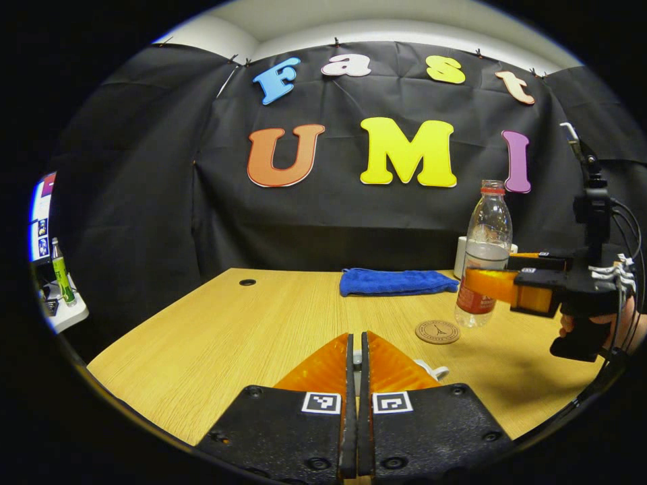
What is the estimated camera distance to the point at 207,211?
0.82m

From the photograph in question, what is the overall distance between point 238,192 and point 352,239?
484mm

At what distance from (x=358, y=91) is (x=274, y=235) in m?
0.74

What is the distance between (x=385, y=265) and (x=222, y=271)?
672mm

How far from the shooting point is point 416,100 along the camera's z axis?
60.8cm

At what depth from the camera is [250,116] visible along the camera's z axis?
773mm

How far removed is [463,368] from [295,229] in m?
0.68

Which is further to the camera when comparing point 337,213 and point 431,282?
point 337,213

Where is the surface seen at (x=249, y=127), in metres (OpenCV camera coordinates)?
(-0.343, -0.559, 0.776)

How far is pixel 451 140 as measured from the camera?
1.962 feet

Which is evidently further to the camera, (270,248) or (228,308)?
(270,248)

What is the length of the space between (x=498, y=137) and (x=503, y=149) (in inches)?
2.34

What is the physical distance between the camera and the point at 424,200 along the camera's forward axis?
0.66m

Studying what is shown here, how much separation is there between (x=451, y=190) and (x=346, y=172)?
37.7 cm

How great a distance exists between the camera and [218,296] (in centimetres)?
51.4

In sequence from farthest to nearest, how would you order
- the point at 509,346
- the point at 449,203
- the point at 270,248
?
the point at 270,248
the point at 449,203
the point at 509,346

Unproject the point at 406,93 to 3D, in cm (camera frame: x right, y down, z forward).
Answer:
(29.4, -68.4, 61.4)

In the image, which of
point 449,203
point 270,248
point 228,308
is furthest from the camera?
point 270,248

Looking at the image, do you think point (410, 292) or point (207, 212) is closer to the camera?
point (410, 292)

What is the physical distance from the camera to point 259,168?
2.528 ft

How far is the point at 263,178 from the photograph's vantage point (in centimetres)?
76.9

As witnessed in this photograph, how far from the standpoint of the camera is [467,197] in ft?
2.01

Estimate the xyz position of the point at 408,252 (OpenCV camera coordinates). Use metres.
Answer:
(0.293, 0.038, 0.700)
